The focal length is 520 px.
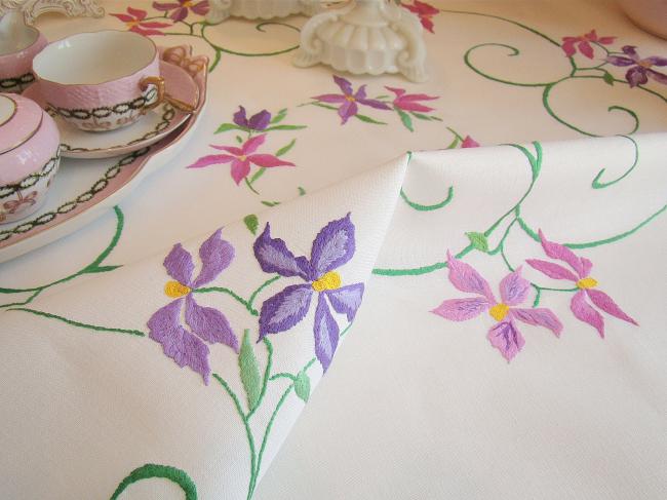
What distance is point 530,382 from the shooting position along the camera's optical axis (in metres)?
0.31

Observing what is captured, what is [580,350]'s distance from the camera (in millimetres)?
322

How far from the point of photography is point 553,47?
0.59 metres

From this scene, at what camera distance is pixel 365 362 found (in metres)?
0.31

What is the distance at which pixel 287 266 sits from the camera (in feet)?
0.98

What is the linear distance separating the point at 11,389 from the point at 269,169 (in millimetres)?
237

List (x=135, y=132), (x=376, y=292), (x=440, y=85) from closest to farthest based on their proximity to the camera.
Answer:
1. (x=376, y=292)
2. (x=135, y=132)
3. (x=440, y=85)

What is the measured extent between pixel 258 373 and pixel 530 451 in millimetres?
151

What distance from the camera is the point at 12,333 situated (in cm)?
26

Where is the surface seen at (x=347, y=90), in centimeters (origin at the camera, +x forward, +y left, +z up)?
(51, -1, 16)

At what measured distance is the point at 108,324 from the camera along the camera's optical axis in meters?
0.27

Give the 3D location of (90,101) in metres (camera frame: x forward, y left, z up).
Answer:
(0.39, 0.18, 0.11)

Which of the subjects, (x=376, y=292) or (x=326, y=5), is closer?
(x=376, y=292)

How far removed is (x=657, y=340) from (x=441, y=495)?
18 centimetres

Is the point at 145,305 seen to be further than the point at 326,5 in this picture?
No

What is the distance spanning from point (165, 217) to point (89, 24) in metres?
0.39

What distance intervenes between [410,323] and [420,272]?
42 millimetres

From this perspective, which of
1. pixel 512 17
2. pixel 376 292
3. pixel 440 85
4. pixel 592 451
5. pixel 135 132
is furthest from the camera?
pixel 512 17

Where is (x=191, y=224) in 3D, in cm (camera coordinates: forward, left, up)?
(37, 10, 2)

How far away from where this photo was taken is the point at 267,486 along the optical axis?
10.4 inches

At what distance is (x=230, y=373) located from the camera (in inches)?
10.3

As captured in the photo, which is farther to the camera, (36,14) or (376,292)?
(36,14)

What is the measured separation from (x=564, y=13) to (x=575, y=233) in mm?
426
